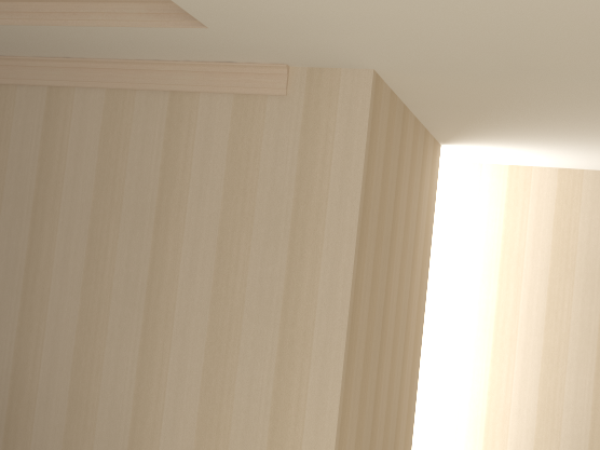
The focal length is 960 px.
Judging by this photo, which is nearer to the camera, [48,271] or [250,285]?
[250,285]

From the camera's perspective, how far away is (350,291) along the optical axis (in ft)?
12.8

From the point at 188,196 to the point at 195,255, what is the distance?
26 cm

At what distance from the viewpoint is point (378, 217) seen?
168 inches

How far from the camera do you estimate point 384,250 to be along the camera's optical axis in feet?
14.6

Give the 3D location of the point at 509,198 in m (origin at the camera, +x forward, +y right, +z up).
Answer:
(6.23, 1.35, 0.17)

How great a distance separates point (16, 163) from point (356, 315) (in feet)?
5.68

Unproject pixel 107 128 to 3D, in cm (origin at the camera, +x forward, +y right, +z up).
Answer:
(427, -87, 43)

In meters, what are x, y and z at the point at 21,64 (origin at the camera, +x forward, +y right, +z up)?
(4.41, -1.31, 0.75)

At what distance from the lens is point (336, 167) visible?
3.95 m

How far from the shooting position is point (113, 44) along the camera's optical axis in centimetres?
397

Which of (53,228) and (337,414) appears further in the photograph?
(53,228)

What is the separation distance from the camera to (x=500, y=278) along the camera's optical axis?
6208 mm

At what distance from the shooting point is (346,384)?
3961mm

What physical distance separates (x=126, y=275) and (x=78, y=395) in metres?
0.57

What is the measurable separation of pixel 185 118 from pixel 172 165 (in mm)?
216

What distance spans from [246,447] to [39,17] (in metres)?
1.93

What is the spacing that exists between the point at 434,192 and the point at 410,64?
1.93 meters

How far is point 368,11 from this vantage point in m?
3.13

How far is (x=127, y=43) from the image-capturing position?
12.9 ft

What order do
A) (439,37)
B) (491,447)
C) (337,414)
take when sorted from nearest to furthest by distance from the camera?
(439,37) → (337,414) → (491,447)

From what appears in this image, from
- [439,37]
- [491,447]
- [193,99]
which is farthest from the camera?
[491,447]
